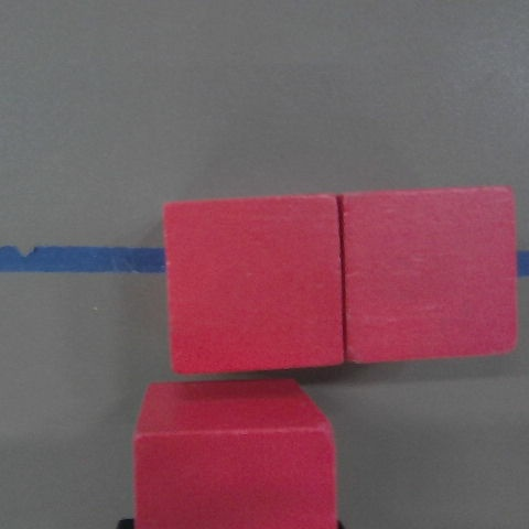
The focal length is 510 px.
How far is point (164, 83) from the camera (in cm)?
19.4
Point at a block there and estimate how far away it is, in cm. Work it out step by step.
Position in the image: (234, 454)
Edges: (135, 454), (334, 454)
Apparent span = 334 - 135 = 199 px
Real span ≈ 5.0 cm
Distance = focal length × real span / apparent span = 510 × 5.0 / 199 = 12.8 cm
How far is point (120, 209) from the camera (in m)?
0.195
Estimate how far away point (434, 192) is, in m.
0.149
